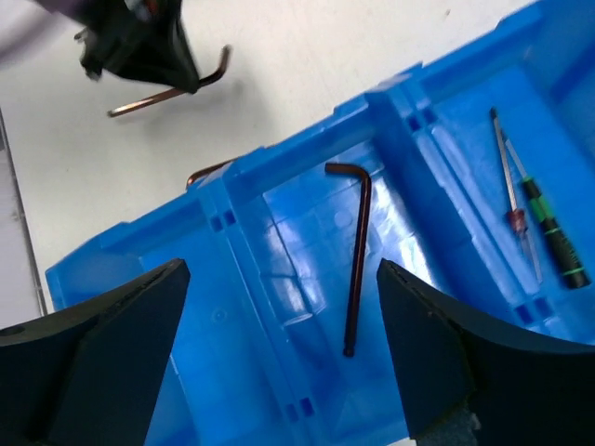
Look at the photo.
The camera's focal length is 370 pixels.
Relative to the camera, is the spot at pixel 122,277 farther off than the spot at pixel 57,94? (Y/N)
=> N.
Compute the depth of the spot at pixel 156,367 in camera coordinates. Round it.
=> 5 inches.
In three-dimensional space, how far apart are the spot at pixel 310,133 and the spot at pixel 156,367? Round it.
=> 10 inches.
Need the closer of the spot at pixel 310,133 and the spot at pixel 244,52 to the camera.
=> The spot at pixel 310,133.
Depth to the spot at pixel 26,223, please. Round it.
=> 17 inches.
